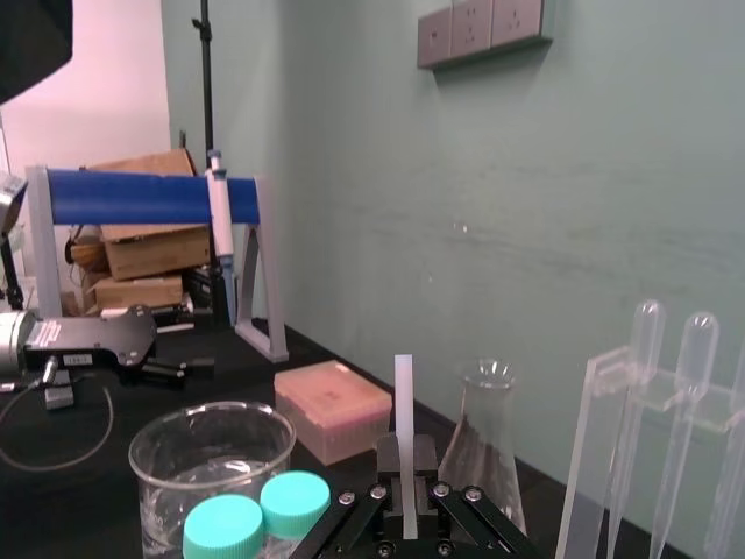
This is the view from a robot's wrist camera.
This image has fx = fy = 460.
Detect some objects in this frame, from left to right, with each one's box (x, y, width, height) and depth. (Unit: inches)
- cardboard box: [92, 276, 91, 34]; 67.1 in
- cardboard box: [106, 227, 104, 54]; 69.7 in
- glass beaker: [129, 402, 167, 157]; 11.8 in
- tube with turquoise cap: [183, 494, 81, 65]; 7.8 in
- pipette: [206, 150, 30, 175]; 24.4 in
- pink pipette tip box: [275, 361, 117, 104]; 17.6 in
- glass beaker: [439, 359, 87, 174]; 12.0 in
- clear test tube rack: [555, 346, 190, 213]; 9.2 in
- pipette: [606, 300, 60, 259]; 8.8 in
- pipette: [648, 313, 71, 246]; 8.0 in

